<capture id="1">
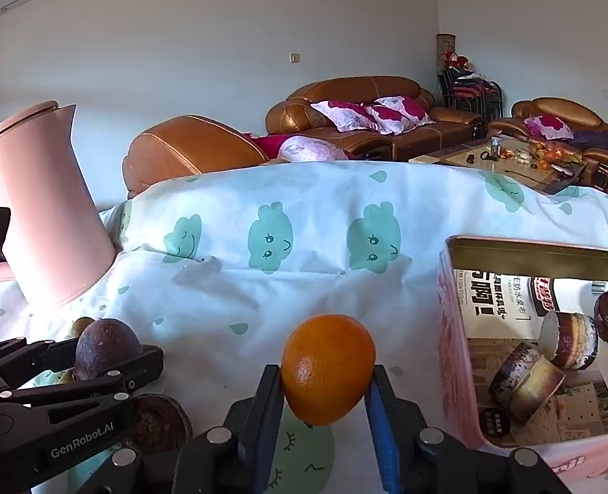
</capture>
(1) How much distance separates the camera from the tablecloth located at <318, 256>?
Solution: about 26.4 centimetres
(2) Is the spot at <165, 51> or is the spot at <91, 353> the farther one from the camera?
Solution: the spot at <165, 51>
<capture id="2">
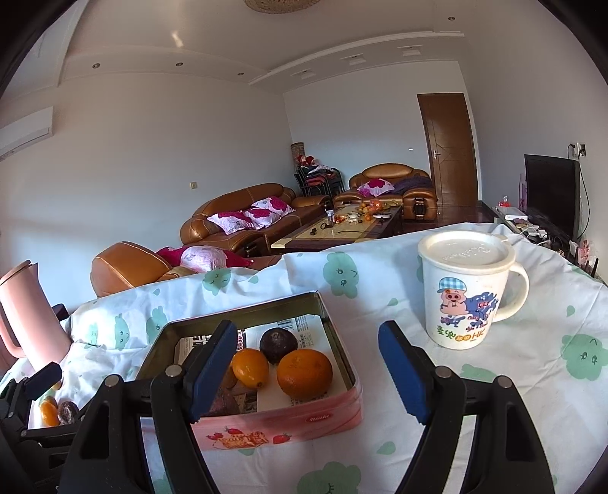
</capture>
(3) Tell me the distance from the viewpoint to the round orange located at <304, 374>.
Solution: about 16.7 centimetres
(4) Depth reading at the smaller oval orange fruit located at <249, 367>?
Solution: about 18.9 centimetres
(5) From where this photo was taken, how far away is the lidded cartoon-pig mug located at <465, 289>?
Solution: about 15.3 centimetres
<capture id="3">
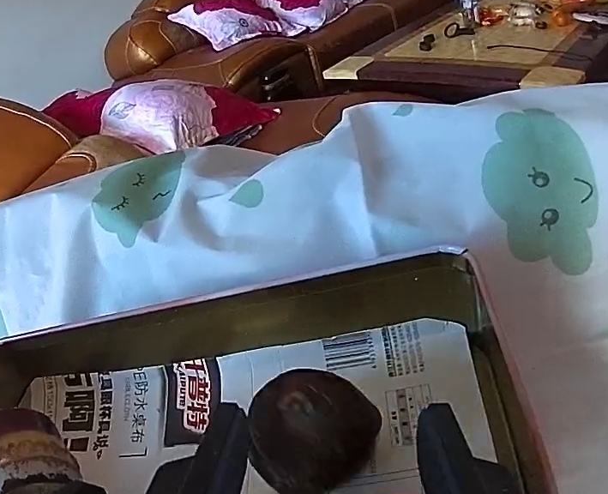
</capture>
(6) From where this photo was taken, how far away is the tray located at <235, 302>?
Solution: about 17.8 centimetres
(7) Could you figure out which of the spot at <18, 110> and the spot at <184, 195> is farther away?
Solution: the spot at <18, 110>
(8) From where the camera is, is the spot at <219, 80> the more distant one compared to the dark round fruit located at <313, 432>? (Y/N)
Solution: Y
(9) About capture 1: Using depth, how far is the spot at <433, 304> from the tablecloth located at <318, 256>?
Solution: about 10.1 centimetres
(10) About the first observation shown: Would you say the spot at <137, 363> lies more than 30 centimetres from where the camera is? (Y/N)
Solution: N
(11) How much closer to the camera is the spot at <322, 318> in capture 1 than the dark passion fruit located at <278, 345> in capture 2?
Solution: 10.4 centimetres
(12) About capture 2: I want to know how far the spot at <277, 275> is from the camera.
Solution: about 30.3 centimetres
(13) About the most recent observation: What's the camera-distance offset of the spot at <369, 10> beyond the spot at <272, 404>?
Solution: about 238.9 centimetres
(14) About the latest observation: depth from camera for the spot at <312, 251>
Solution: about 19.5 centimetres
